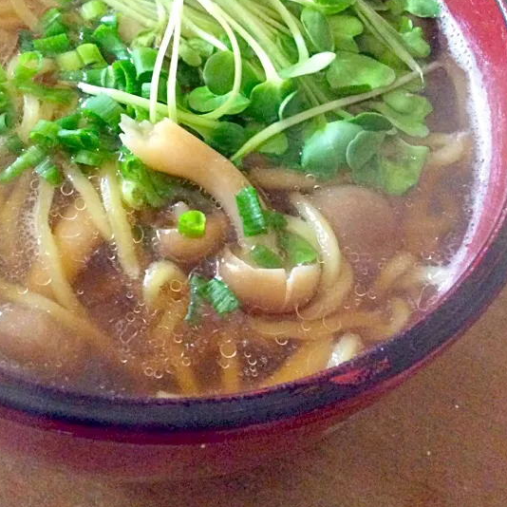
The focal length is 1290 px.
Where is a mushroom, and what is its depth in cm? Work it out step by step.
Location: (189, 164)
Endpoints: (124, 117), (272, 240)
Size in the image = sqrt((272 - 124)**2 + (240 - 117)**2) = 192 px
Actual size ~ 3.9 cm
Depth = focal length * actual size / size in the image = 1290 * 3.9 / 192 = 26.2 cm
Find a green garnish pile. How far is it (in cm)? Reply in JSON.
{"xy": [211, 46], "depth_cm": 28.2}
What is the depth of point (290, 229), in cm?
26.7
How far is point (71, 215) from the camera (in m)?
0.268
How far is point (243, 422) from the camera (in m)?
0.210
